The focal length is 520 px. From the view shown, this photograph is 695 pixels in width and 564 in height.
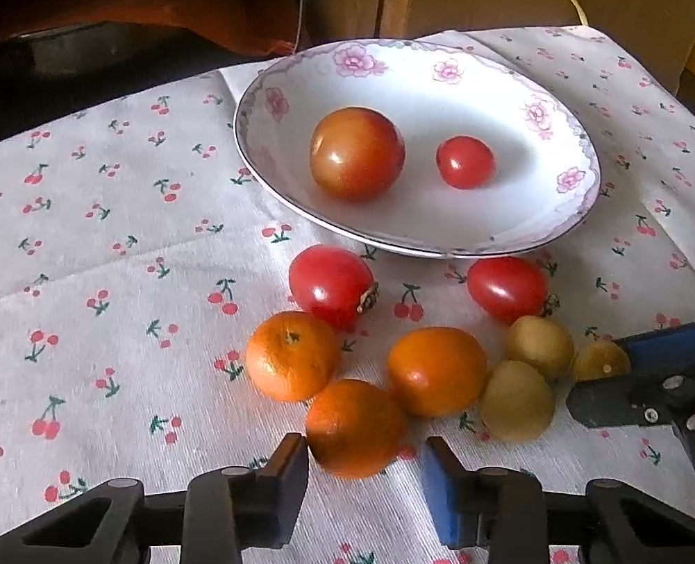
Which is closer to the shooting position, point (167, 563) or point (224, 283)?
point (167, 563)

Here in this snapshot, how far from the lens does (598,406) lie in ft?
0.539

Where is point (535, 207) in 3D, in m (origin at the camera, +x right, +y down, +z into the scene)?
(0.093, -0.038, 0.244)

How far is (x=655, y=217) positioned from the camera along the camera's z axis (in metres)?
0.272

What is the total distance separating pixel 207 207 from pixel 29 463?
0.145 m

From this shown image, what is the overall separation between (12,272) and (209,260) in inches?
4.01

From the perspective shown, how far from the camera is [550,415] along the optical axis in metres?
0.173

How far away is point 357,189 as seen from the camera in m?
0.229

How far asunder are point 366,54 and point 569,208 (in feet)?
0.528

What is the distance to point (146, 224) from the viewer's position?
23.8 cm

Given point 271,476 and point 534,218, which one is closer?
point 271,476

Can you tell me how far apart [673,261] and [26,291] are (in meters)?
0.330

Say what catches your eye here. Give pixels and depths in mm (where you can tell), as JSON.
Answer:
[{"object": "large tomato", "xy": [356, 153], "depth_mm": 221}, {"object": "flowered plate", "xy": [509, 234]}, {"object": "small tomato", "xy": [465, 161], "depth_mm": 243}]

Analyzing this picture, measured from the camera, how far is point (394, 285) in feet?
0.729

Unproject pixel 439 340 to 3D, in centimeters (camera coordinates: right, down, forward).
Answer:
(3.2, 2.0, 17.5)

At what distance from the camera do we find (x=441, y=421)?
185 millimetres

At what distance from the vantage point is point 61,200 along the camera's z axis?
0.809 ft
